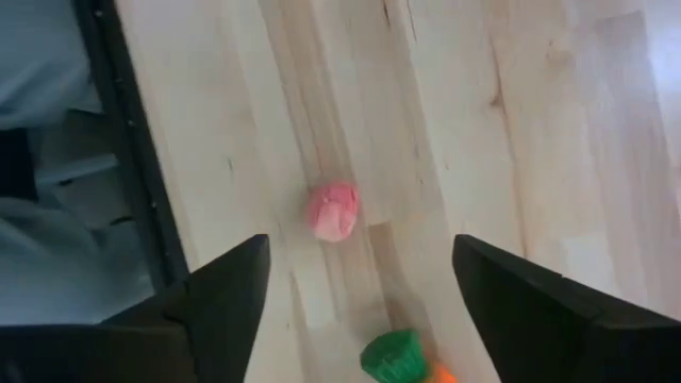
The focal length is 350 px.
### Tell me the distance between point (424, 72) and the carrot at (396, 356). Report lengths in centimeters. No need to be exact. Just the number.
14

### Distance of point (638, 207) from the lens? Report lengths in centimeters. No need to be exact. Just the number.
19

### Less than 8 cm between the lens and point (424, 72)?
no

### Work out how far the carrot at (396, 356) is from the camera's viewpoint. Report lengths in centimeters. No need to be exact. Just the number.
16

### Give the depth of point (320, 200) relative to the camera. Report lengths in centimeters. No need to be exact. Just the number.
17

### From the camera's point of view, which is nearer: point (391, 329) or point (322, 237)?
point (322, 237)

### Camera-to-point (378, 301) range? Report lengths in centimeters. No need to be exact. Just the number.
19

